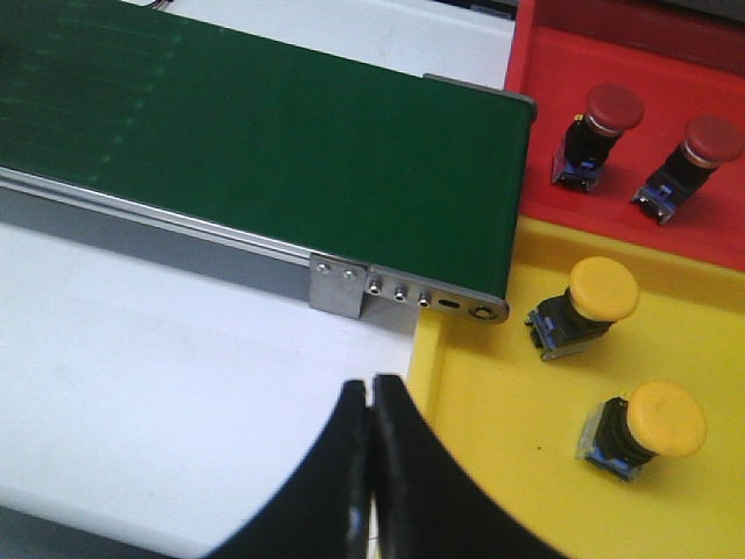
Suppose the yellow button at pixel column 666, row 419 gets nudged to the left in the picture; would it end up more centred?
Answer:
yes
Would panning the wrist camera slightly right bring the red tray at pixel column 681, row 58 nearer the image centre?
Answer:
yes
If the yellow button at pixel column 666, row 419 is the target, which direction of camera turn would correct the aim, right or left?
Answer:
right
